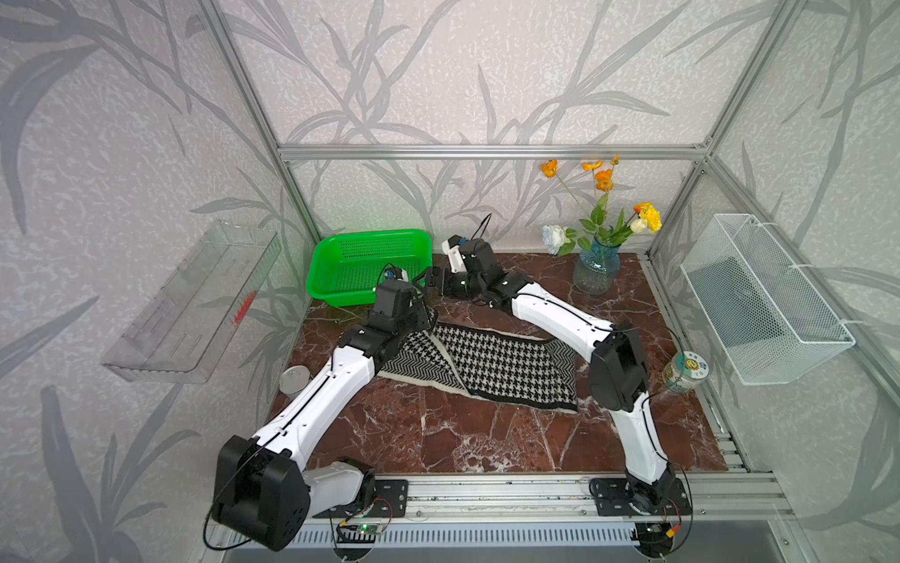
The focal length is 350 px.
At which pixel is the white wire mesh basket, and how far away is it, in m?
(725, 268), 0.944 m
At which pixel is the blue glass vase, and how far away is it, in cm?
(596, 269), 103.5 cm
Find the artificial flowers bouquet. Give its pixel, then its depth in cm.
(601, 224), 94.1 cm
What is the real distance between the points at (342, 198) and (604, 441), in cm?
101.5
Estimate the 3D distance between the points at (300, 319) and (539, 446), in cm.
81.5
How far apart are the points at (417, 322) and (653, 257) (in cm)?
95.9
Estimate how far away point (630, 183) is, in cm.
107.0
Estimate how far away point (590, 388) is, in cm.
58.2
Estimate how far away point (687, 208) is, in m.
1.09
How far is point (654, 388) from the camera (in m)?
0.92
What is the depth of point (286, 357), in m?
1.03
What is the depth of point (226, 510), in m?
0.42
